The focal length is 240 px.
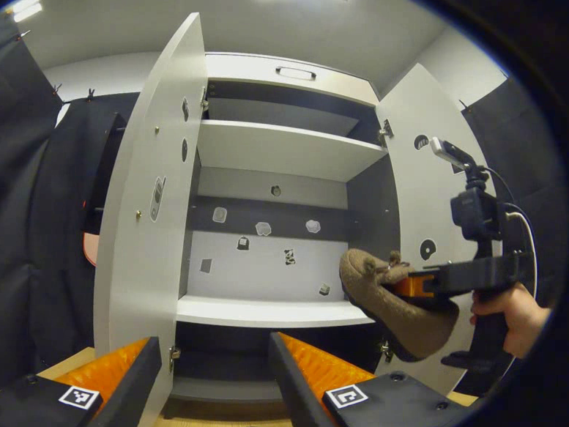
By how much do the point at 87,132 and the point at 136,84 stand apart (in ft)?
1.770

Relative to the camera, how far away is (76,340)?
0.630 meters

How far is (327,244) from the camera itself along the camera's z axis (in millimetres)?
870

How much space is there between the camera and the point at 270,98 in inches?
27.60

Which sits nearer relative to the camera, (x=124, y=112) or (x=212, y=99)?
(x=212, y=99)

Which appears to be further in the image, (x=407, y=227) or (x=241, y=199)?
(x=241, y=199)

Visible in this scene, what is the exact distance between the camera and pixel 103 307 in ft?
0.408

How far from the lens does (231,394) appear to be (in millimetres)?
419

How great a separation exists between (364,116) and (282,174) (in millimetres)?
408

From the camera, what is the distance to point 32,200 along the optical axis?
21.22 inches

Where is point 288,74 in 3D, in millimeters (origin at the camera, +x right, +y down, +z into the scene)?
(53, -518, 655)

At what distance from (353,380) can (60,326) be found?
4.033 ft

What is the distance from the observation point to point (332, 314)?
0.544 meters

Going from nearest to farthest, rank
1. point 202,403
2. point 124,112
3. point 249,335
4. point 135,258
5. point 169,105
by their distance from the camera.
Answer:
point 135,258 < point 169,105 < point 202,403 < point 249,335 < point 124,112

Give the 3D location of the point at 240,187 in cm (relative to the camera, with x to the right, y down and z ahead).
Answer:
(-15.3, -10.7, 82.0)

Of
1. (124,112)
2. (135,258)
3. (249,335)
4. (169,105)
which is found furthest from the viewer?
(124,112)

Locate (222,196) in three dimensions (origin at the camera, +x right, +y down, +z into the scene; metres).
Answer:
(-0.212, -0.068, 0.797)

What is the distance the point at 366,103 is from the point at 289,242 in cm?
62.5

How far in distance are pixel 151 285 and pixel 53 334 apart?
1.025m

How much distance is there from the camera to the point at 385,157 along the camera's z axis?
67.9 centimetres

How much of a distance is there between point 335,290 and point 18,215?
131.1 cm

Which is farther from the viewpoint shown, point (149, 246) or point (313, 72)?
point (313, 72)

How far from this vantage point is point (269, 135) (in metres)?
0.628
